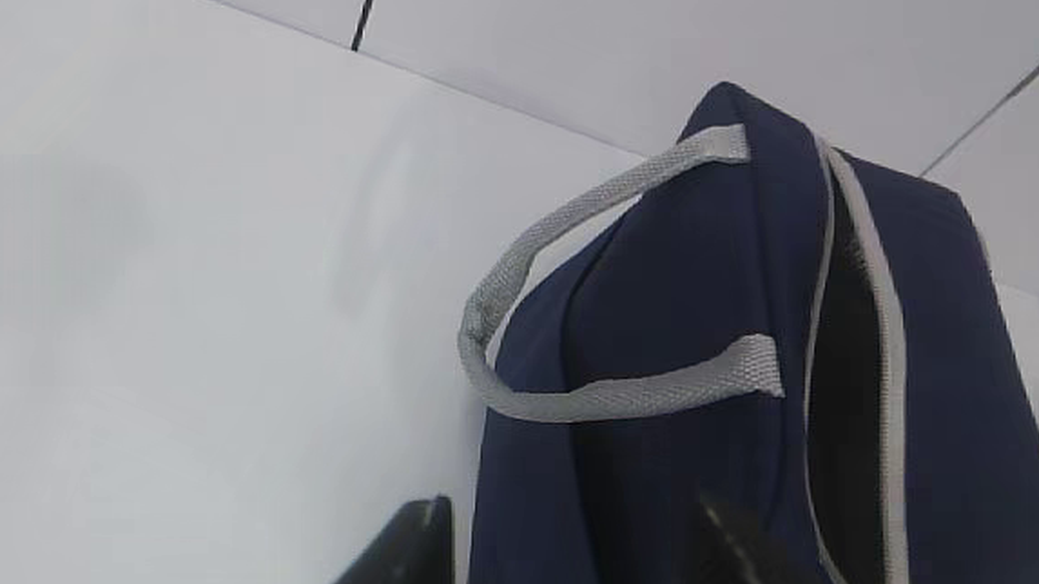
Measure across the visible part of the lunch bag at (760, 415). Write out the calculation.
Actual size ≈ 22.9 cm
Opposite edges: (478, 500), (1011, 341)
Apparent size = √((1011 − 478)² + (500 − 341)²) = 556 px
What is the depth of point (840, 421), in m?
0.290
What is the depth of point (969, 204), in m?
0.666
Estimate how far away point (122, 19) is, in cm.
49.9
